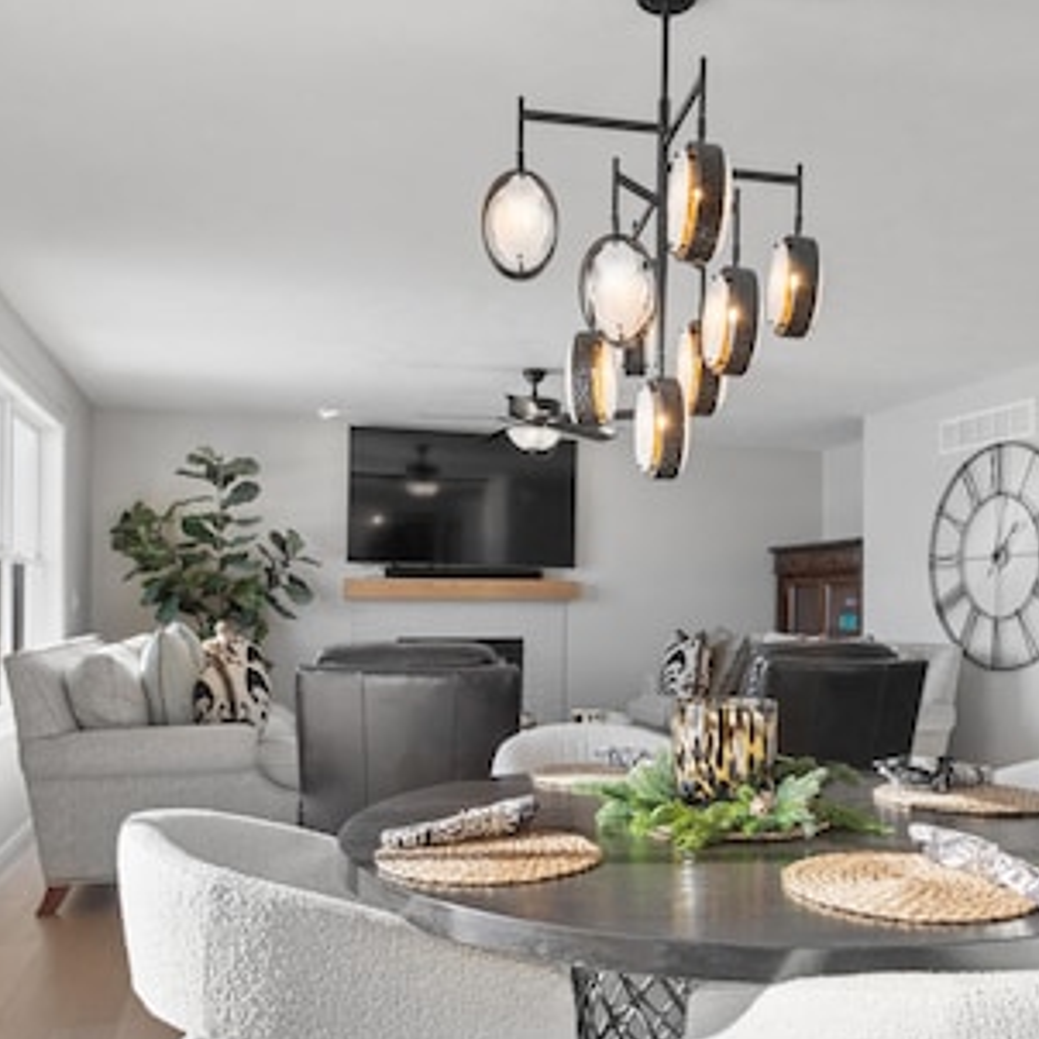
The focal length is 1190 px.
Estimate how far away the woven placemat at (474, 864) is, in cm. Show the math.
Endpoints: (380, 875), (601, 852)
True size ≈ 27.0 cm
Apparent size = sqrt((601 - 380)^2 + (875 - 852)^2) = 222 px
Distance = focal length * true size / apparent size = 1190 * 27.0 / 222 = 144.7 cm
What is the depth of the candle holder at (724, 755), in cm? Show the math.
Endpoints: (671, 750), (778, 750)
True size ≈ 16.3 cm
Apparent size = 778 - 671 = 107 px
Distance = focal length * true size / apparent size = 1190 * 16.3 / 107 = 181.3 cm
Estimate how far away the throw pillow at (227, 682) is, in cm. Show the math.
Endpoints: (226, 624), (226, 724)
True size ≈ 37.8 cm
Apparent size = 724 - 624 = 100 px
Distance = focal length * true size / apparent size = 1190 * 37.8 / 100 = 449.8 cm
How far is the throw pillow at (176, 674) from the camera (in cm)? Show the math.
Endpoints: (176, 622), (168, 726)
True size ≈ 38.4 cm
Apparent size = sqrt((176 - 168)^2 + (726 - 622)^2) = 104 px
Distance = focal length * true size / apparent size = 1190 * 38.4 / 104 = 439.4 cm
